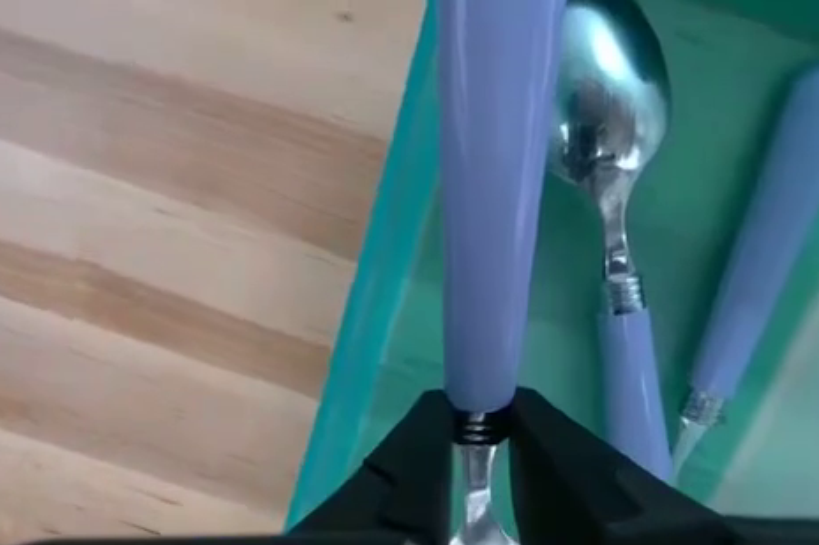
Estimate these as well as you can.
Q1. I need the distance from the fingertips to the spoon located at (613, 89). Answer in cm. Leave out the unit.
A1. 8.9

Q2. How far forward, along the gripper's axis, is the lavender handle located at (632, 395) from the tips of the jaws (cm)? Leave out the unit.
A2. 4.5

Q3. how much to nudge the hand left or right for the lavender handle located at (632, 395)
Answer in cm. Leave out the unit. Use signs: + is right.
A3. +4.6

